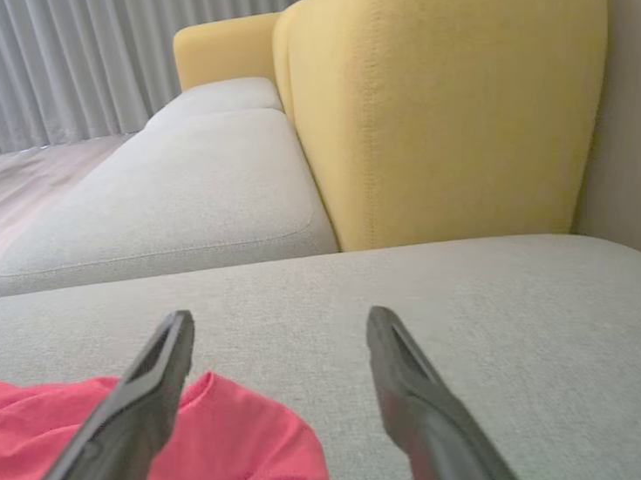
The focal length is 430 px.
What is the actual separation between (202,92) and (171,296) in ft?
6.759

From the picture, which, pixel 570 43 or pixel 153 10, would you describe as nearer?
pixel 570 43

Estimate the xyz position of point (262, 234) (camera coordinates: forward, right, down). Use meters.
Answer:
(0.645, -0.087, -0.008)

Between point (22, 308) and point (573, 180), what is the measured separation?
0.688m

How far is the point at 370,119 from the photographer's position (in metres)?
0.550

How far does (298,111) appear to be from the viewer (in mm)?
1266

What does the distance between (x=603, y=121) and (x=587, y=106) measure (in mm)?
41

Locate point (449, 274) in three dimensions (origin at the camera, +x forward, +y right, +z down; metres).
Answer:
(0.421, 0.121, 0.034)

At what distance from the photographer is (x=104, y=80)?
3.487 metres

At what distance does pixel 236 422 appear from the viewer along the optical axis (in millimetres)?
176

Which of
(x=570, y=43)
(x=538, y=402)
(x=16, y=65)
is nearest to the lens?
(x=538, y=402)

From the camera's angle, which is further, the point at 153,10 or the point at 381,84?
the point at 153,10

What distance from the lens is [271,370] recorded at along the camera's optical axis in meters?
0.300

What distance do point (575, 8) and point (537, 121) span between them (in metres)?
0.119

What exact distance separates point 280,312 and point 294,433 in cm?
18.5

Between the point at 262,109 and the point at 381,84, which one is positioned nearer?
the point at 381,84

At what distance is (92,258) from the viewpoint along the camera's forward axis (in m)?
0.616

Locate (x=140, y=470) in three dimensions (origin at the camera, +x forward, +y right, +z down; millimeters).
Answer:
(69, -32, 41)

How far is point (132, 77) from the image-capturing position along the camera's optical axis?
348.0 centimetres

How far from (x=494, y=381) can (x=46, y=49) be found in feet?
13.467

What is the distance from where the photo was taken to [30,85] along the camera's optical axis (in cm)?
340.8

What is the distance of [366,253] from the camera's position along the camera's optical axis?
498mm

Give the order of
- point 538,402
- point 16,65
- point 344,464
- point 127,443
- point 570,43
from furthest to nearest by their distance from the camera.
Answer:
point 16,65, point 570,43, point 538,402, point 344,464, point 127,443
